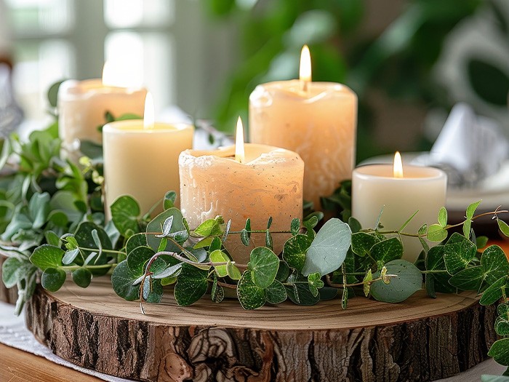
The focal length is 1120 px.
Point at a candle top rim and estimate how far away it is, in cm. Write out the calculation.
Pixel: (249, 148)
Endpoints: (180, 154), (301, 158)
Span in the image = √((301 − 180)² + (158 − 154)²) = 121 px
True span ≈ 7.4 cm
Distance = focal length × true span ÷ span in the image = 1120 × 7.4 ÷ 121 = 68.5 cm
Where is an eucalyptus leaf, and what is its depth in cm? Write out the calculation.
Pixel: (328, 248)
Endpoints: (307, 275), (345, 223)
Span in the image = √((345 − 307)² + (275 − 223)²) = 64 px
True span ≈ 3.7 cm
Distance = focal length × true span ÷ span in the image = 1120 × 3.7 ÷ 64 = 64.8 cm
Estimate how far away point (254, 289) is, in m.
0.64
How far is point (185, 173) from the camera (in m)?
0.68
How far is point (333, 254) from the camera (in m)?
0.64
